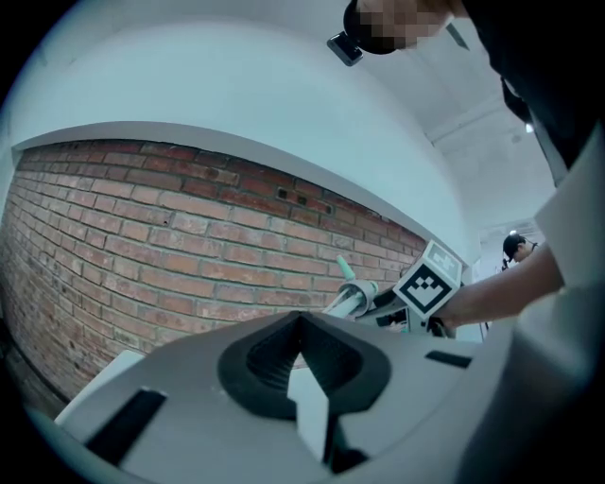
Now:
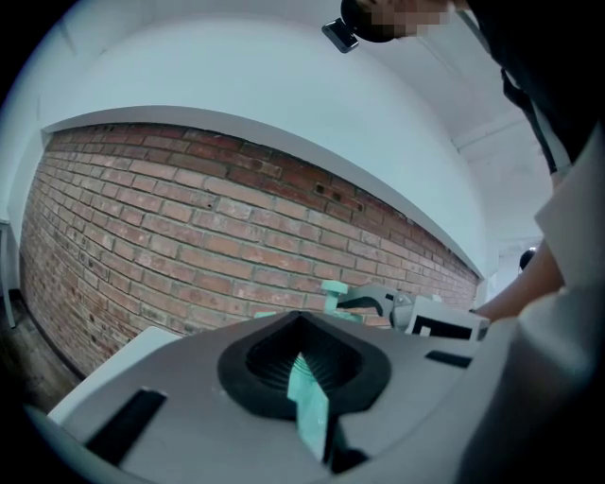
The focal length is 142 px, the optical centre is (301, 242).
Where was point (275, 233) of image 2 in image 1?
[235, 246]
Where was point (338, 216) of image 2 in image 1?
[305, 220]
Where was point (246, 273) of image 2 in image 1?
[208, 291]
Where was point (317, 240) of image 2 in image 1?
[282, 249]
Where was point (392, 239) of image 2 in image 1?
[367, 239]
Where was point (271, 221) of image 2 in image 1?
[230, 233]
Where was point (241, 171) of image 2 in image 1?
[196, 182]
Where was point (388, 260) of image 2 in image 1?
[364, 261]
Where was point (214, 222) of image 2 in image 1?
[171, 240]
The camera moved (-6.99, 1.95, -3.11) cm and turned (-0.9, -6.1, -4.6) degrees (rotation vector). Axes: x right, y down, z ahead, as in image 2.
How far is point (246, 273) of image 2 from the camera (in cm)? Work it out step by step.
Same point in image 1: (208, 291)
Lens distortion: too large to triangulate
Depth ≈ 41.9 cm
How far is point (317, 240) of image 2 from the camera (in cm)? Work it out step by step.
Same point in image 1: (282, 249)
Lens distortion: small
Without the rotation = (282, 249) rotated by (0.9, 6.1, 4.6) degrees = (297, 246)
Shift in x = 297 − 317 = -20 px
Pixels from centre = 297 − 301 = -4 px
Depth = (focal length × move right − pixels from centre × move ahead) / shift = (142 × (-6.99) − (-4) × (-3.11)) / (-20) = (-992.58 − 12.44) / (-20) = -1005.02 / (-20) = 50.3 cm
